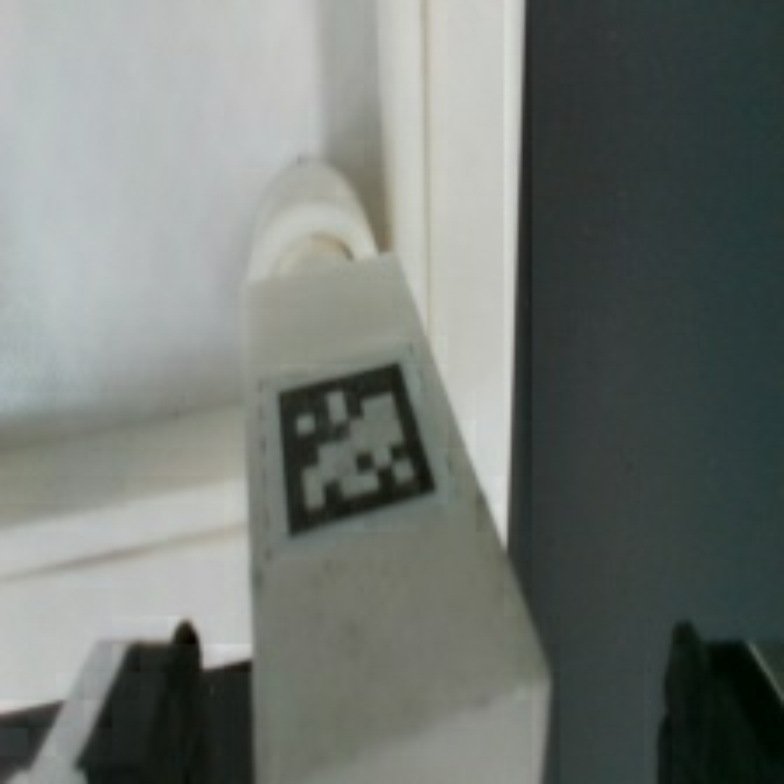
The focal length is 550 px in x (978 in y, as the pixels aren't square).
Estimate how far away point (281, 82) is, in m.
0.138
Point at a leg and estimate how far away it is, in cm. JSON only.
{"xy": [379, 491], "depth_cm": 7.4}
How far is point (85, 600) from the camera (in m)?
0.131
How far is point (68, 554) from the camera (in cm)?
12.8
